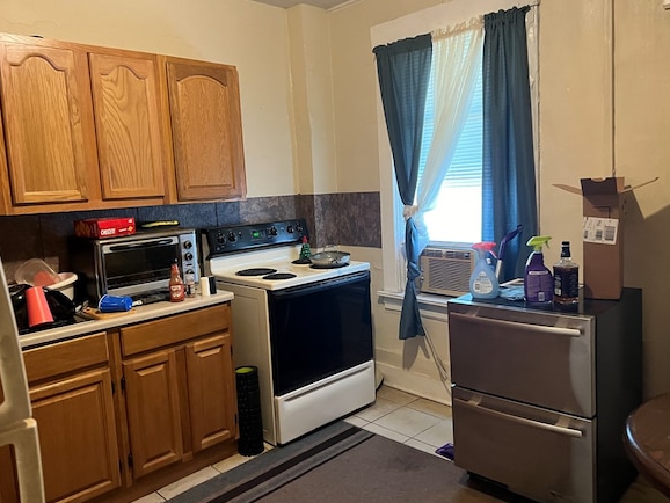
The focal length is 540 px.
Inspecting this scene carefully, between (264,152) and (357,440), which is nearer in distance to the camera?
(357,440)

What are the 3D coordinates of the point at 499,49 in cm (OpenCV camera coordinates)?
(85, -104, 279)

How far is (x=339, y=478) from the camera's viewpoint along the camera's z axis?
2594 mm

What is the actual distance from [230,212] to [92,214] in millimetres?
815

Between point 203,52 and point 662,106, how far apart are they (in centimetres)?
242

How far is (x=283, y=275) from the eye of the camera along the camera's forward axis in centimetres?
298

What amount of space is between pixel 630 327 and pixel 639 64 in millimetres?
1147

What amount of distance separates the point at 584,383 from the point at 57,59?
2529 mm

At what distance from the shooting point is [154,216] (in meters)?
2.98

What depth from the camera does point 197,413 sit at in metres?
2.63

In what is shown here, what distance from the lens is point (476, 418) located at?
2390 mm

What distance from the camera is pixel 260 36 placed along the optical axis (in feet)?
11.4

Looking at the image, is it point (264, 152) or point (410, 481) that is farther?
point (264, 152)

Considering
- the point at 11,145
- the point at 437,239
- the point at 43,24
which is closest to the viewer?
the point at 11,145

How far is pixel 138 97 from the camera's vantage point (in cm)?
260

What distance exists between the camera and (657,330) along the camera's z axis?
2.45 metres

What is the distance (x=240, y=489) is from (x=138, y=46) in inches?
92.3

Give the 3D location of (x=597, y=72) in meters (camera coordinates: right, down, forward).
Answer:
(1.22, -0.83, 2.50)

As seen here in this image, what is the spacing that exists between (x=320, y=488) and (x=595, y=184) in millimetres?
1790

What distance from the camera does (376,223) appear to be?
11.7 feet

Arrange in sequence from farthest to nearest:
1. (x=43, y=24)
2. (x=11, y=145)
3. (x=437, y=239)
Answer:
(x=437, y=239) > (x=43, y=24) > (x=11, y=145)

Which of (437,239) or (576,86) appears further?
(437,239)

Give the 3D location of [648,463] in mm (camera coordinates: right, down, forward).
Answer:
(764, 515, 1338)
